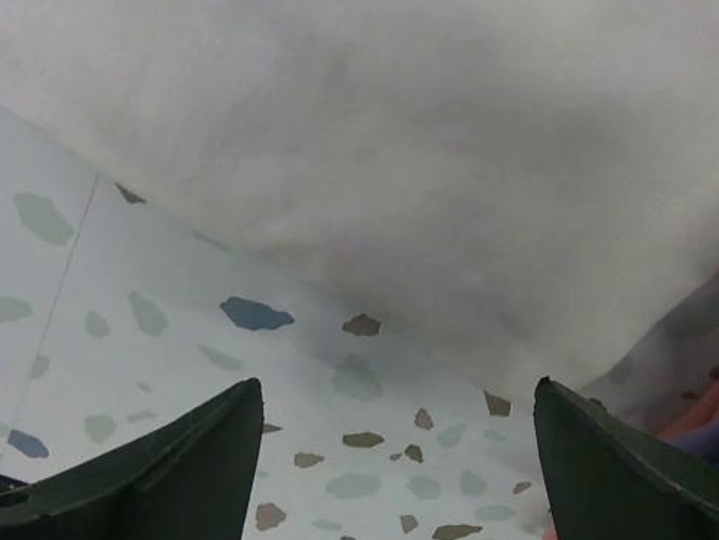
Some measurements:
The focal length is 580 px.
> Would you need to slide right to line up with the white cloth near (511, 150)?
yep
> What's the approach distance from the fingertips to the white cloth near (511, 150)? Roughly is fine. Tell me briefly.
3 centimetres ahead.
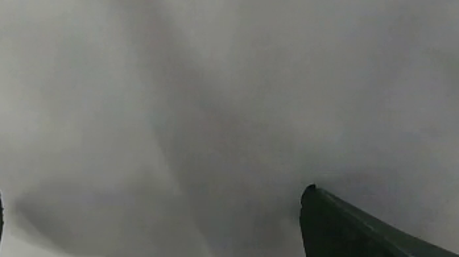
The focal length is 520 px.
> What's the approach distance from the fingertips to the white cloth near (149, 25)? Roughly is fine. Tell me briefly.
3 centimetres ahead.
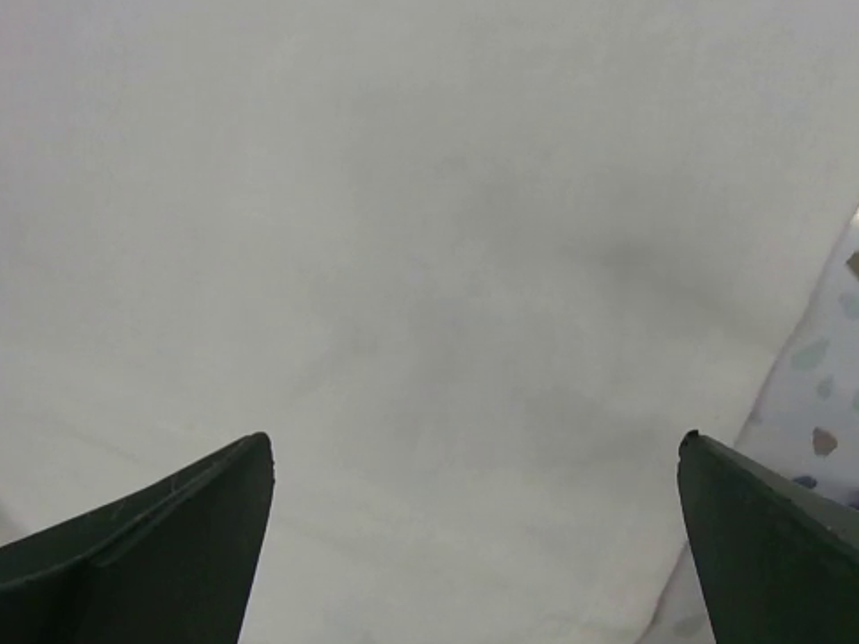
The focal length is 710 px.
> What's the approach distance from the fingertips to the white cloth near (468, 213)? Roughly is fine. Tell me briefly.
13 centimetres ahead.
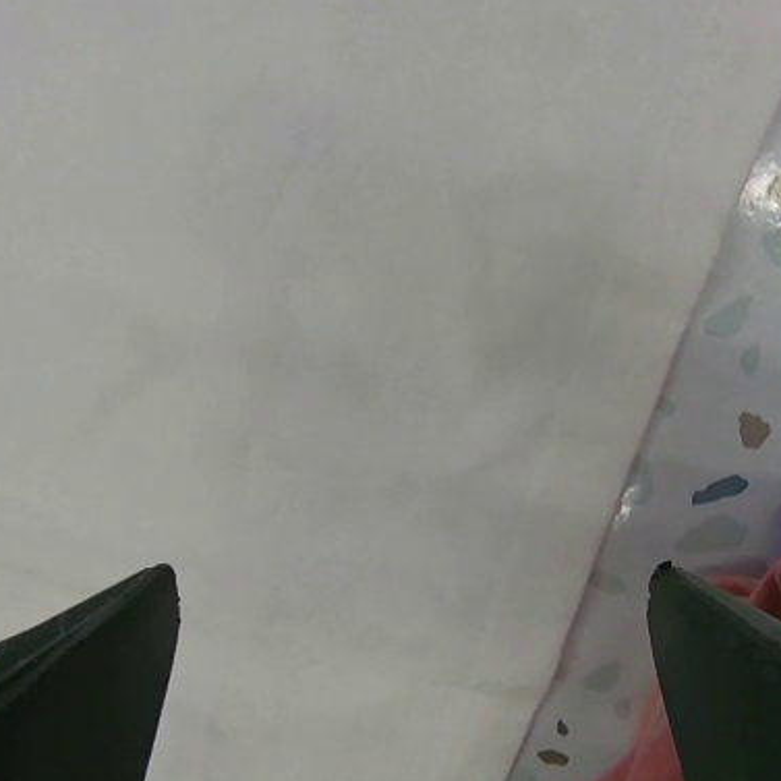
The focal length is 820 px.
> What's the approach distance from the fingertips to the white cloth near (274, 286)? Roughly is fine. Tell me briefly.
12 centimetres ahead.
